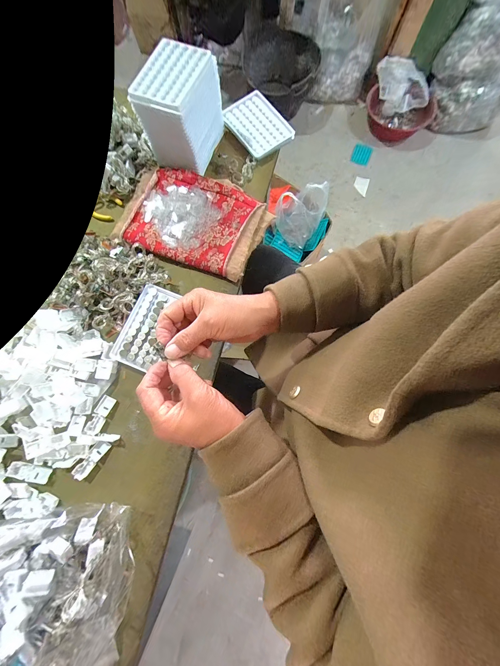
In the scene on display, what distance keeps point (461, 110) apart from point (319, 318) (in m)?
1.71

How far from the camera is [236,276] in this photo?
0.40 metres

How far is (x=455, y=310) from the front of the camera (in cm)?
16.7

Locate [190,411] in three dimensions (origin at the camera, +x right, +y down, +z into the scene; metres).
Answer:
(-0.058, 0.076, 0.233)

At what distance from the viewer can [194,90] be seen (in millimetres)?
365

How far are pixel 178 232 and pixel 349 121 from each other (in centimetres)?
153.4

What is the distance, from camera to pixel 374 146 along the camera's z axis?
134.3 centimetres

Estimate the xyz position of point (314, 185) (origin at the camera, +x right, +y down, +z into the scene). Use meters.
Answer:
(0.196, -0.451, 0.741)

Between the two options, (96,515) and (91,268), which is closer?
(96,515)

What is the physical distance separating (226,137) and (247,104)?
0.246 ft

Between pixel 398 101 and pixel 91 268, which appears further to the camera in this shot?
pixel 398 101

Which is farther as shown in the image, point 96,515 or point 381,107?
point 381,107

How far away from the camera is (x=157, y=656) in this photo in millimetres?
814

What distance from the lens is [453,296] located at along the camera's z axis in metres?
0.17

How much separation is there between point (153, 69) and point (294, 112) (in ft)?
4.17

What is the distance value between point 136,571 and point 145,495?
0.09m

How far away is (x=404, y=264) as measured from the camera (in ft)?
0.91

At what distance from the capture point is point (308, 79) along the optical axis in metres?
1.22

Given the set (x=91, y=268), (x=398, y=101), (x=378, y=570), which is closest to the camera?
(x=378, y=570)

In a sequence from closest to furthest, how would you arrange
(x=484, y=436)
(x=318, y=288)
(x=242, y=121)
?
1. (x=484, y=436)
2. (x=318, y=288)
3. (x=242, y=121)

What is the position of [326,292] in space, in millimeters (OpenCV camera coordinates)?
(86, -46, 275)

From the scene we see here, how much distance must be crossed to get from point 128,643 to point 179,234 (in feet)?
1.85

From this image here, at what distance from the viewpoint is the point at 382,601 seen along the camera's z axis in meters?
0.14
